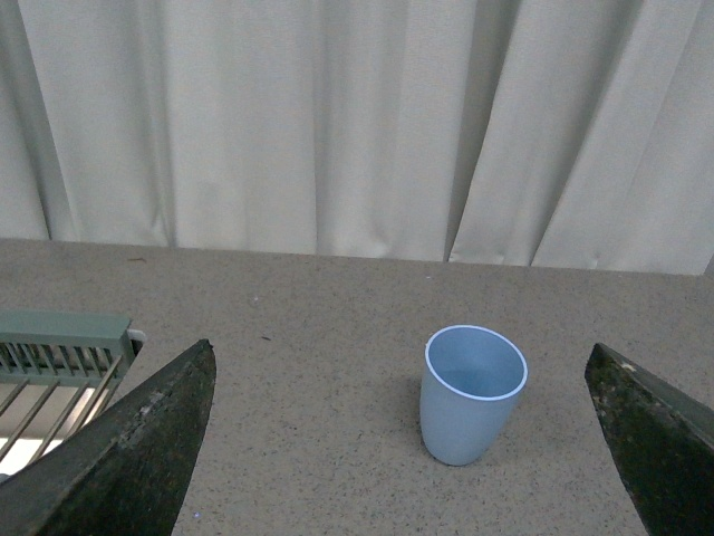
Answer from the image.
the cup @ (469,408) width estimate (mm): 72
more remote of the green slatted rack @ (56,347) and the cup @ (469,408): green slatted rack
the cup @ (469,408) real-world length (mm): 116
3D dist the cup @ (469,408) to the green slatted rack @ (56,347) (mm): 445
